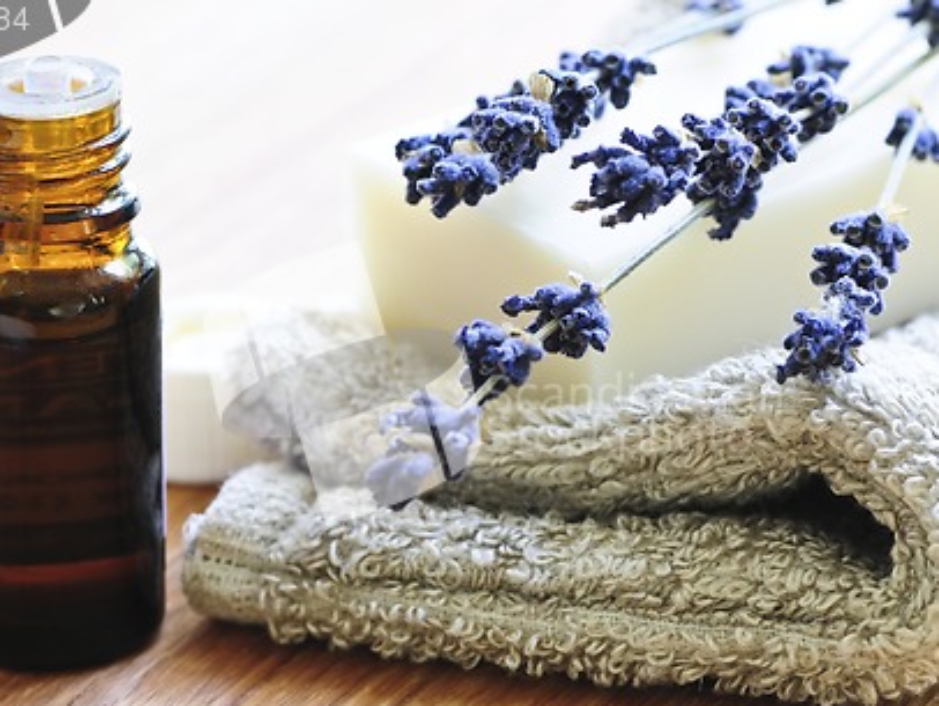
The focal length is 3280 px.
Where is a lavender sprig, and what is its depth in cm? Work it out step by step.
Location: (854, 271)
Opposite edges: (808, 378), (921, 114)
Span in pixels = sqrt((921 - 808)^2 + (378 - 114)^2) = 287 px
Real span ≈ 3.0 cm
Depth = focal length * real span / span in pixels = 3280 * 3.0 / 287 = 34.3 cm
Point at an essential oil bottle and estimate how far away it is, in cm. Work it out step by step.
Location: (52, 383)
Opposite edges: (47, 59), (56, 665)
Span in pixels = sqrt((56 - 47)^2 + (665 - 59)^2) = 606 px
Real span ≈ 6.4 cm
Depth = focal length * real span / span in pixels = 3280 * 6.4 / 606 = 34.6 cm
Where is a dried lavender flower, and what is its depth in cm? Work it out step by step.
Location: (514, 128)
Opposite edges: (405, 193), (644, 59)
Span in pixels = sqrt((644 - 405)^2 + (193 - 59)^2) = 274 px
Real span ≈ 3.0 cm
Depth = focal length * real span / span in pixels = 3280 * 3.0 / 274 = 35.9 cm
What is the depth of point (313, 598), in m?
0.358
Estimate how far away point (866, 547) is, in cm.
35.5
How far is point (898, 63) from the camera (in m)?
0.405
